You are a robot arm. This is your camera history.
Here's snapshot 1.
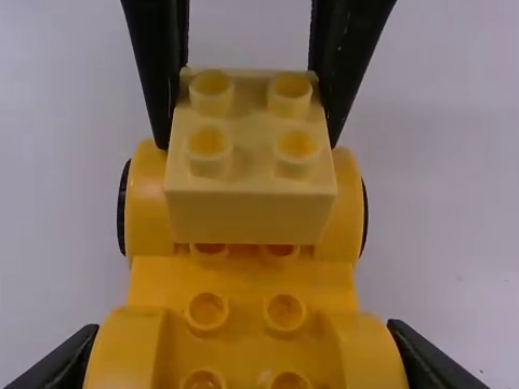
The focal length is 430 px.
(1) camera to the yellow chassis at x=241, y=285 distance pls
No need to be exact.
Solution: Around 95 mm.
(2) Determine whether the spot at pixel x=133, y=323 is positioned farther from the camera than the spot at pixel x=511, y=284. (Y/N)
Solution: N.
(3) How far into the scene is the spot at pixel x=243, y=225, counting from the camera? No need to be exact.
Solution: Around 87 mm.
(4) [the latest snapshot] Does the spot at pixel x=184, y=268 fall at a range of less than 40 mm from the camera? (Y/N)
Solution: N.
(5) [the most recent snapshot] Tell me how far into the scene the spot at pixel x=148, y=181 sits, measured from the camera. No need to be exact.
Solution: Around 97 mm.
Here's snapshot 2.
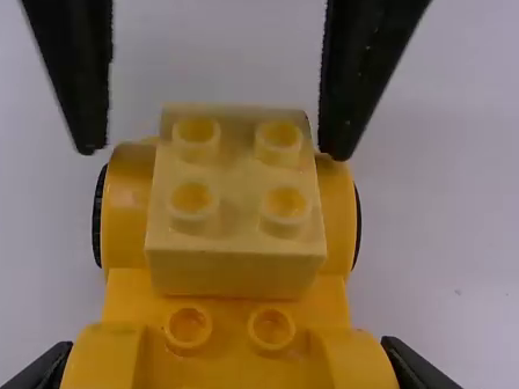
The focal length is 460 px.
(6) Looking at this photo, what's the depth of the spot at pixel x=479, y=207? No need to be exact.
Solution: Around 147 mm.
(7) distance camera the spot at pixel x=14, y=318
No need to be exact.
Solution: Around 104 mm.
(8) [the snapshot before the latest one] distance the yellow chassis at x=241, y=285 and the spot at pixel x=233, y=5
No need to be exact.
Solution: Around 160 mm.
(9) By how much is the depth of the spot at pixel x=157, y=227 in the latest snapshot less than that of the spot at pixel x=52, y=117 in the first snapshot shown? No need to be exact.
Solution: 67 mm.
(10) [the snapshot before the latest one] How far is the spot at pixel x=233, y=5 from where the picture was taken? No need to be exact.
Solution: Around 207 mm.
